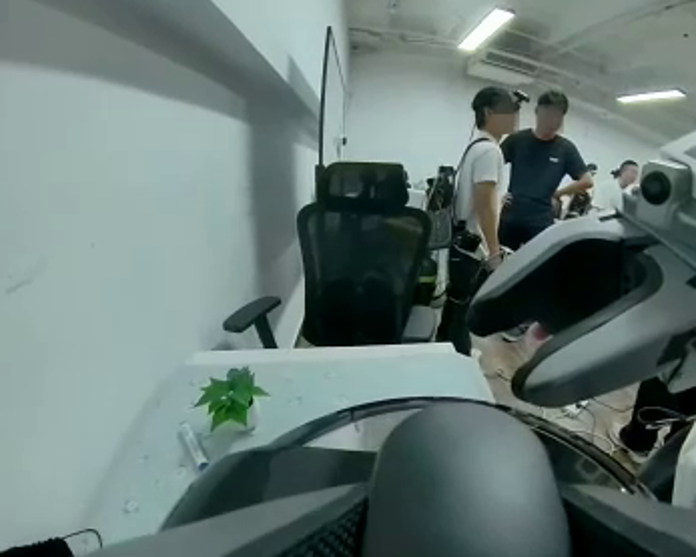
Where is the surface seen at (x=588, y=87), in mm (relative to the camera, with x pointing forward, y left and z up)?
(3431, -3297, 3225)

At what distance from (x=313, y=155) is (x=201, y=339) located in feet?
7.167

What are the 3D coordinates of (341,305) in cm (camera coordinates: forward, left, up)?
(122.4, 2.6, -10.4)

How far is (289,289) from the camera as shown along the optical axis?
1965mm

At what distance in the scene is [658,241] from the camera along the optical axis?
0.320 ft

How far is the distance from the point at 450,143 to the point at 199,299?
4300 millimetres

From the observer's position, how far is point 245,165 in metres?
1.282

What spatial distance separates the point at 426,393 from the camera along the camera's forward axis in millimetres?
490

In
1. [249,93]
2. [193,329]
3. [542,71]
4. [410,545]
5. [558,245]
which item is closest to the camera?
[410,545]

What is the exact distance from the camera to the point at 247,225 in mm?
1323

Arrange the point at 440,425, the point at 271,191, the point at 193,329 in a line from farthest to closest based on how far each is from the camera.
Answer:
the point at 271,191
the point at 193,329
the point at 440,425

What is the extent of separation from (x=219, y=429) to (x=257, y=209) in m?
1.141

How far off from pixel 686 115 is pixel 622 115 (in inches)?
47.01

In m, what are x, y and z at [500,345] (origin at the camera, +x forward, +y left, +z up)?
(1.858, -1.028, -0.448)

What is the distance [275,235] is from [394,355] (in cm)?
126.0

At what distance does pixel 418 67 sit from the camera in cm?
423.4

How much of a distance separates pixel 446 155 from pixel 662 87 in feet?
10.932

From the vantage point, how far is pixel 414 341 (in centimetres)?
74.5

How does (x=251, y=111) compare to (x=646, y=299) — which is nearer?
(x=646, y=299)

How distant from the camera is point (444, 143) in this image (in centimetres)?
423.4

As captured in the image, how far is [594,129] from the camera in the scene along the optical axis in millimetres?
3493

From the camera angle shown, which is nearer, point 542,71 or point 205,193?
point 205,193

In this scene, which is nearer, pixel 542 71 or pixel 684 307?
pixel 684 307
